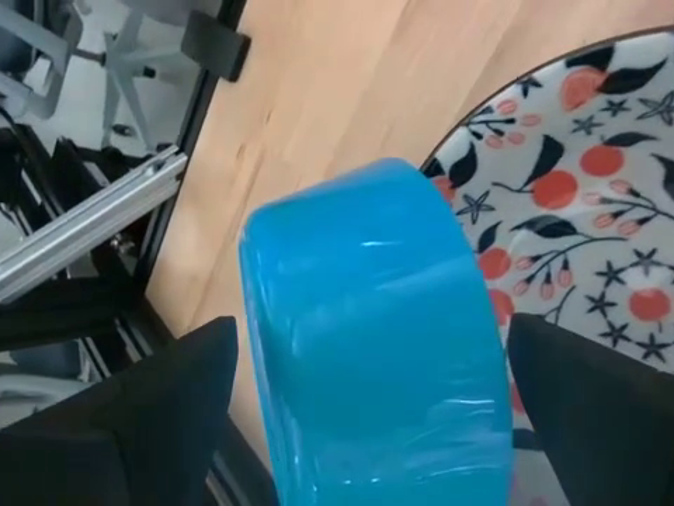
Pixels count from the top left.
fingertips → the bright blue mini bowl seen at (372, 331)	8 millimetres
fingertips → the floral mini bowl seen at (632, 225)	80 millimetres
